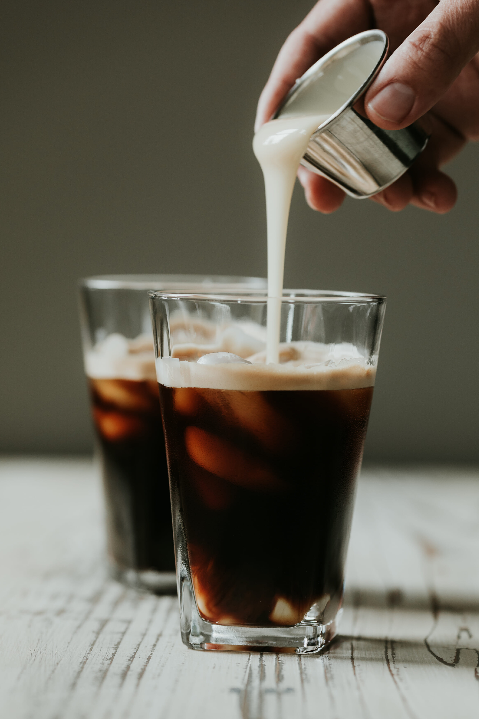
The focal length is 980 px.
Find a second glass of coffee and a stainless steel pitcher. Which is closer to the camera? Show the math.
Second glass of coffee: pixel (133, 419), depth ≈ 39.1 cm
Stainless steel pitcher: pixel (350, 125), depth ≈ 34.2 cm
Comparison: 34.2 < 39.1
Answer: stainless steel pitcher
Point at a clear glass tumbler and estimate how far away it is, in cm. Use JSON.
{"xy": [264, 460], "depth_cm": 31.9}
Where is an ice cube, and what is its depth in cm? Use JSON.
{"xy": [221, 359], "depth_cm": 32.0}
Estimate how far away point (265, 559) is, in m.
0.324
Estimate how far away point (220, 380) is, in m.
0.318
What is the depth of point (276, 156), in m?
0.365
